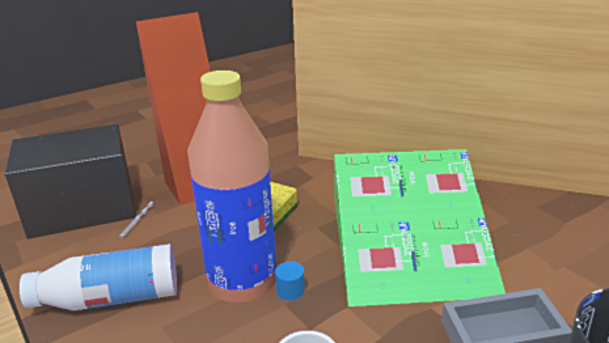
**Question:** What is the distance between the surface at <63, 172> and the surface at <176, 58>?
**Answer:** 166 millimetres.

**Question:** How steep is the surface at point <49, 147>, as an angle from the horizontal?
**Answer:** 0°.

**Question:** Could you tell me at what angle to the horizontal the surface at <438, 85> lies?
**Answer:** 90°.

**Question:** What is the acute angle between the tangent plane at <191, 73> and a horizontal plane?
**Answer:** 74°.

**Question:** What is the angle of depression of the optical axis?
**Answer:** 31°.

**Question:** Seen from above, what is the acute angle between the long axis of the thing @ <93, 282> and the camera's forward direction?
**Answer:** 81°.

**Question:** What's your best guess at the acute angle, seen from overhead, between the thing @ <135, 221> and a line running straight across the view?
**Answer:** 73°.

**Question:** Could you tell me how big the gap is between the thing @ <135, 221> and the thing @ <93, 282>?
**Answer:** 69 millimetres.

